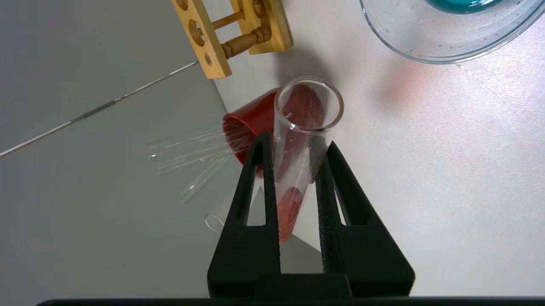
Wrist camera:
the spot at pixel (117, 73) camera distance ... 383 mm
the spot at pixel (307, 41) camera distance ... 267 mm
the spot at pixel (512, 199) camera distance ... 202 mm
